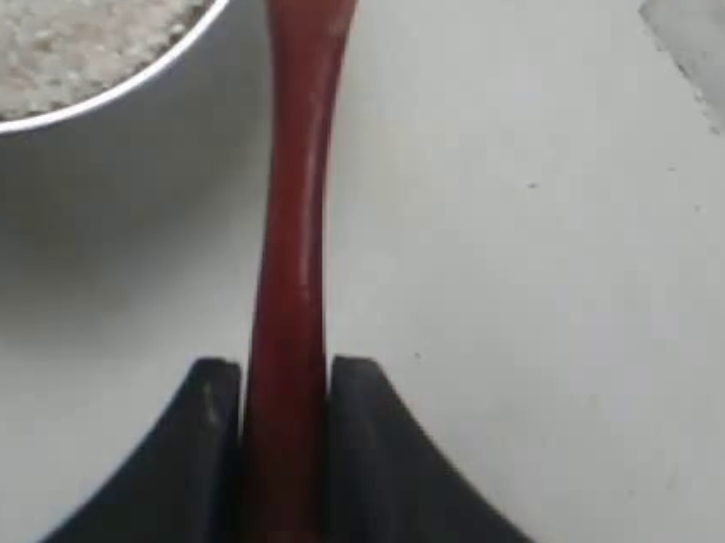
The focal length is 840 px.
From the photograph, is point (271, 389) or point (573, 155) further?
point (573, 155)

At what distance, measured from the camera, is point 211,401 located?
0.332ft

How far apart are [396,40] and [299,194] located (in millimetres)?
170

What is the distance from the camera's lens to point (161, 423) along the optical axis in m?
0.096

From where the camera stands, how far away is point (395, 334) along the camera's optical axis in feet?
0.883

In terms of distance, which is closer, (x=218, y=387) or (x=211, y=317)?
(x=218, y=387)

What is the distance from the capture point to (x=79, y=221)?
0.234 meters

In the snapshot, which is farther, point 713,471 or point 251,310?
point 713,471

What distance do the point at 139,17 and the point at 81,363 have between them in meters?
0.105

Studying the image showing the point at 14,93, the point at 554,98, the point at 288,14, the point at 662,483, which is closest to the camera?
the point at 288,14

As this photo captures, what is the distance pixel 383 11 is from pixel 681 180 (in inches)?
4.71

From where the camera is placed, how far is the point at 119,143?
23.5cm

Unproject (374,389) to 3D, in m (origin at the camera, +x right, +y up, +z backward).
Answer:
(0.001, -0.015, -0.108)

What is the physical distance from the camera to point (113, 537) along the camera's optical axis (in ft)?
0.243

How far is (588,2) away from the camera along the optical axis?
280 mm

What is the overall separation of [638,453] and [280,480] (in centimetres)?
22.7

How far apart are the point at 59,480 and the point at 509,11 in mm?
198

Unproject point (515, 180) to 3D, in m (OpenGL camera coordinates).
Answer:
(0.049, 0.030, -0.277)

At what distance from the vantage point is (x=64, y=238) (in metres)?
0.233

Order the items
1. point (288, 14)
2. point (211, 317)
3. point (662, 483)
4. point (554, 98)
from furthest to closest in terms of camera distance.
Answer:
point (662, 483) > point (554, 98) > point (211, 317) > point (288, 14)

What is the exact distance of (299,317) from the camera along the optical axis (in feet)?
0.335

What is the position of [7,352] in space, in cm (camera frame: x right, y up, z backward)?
(-9.9, -2.3, -23.2)

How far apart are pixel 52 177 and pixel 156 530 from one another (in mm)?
176
